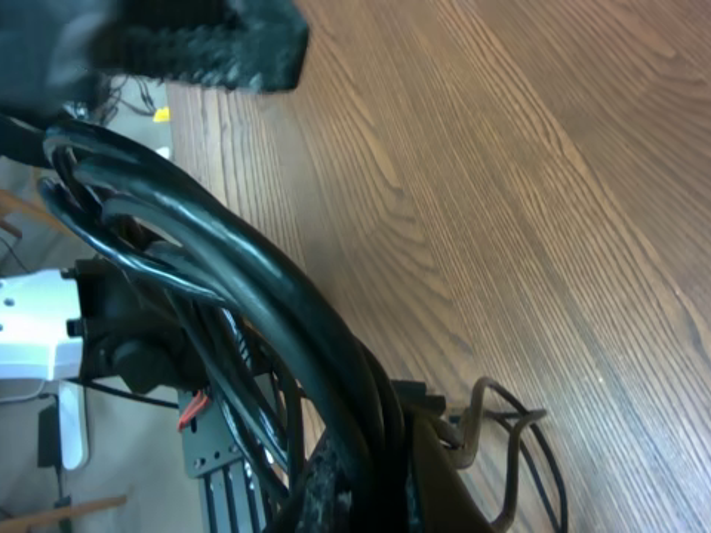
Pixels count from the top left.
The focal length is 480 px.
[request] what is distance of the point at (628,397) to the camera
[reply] 330 millimetres.
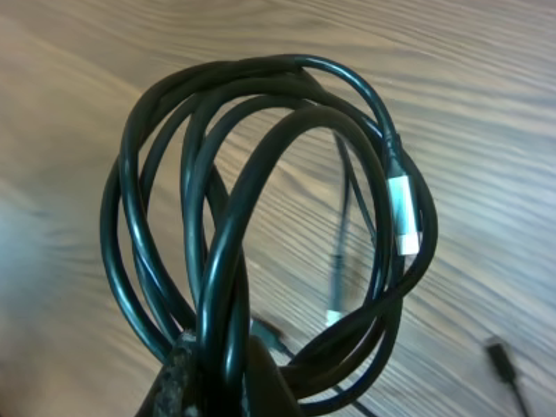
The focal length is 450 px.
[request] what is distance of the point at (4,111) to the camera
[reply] 513 millimetres.
